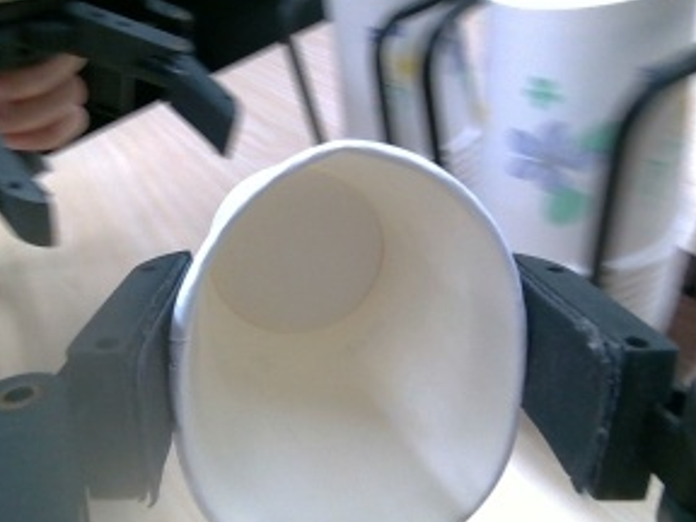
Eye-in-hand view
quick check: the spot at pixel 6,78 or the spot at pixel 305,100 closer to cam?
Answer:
spot at pixel 6,78
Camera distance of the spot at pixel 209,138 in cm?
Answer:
21.5
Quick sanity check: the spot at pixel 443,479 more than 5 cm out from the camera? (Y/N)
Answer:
Y
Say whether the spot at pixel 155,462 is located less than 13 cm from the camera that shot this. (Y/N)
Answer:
Y
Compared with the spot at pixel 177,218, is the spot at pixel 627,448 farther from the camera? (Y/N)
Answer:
N
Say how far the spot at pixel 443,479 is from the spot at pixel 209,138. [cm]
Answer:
16.7
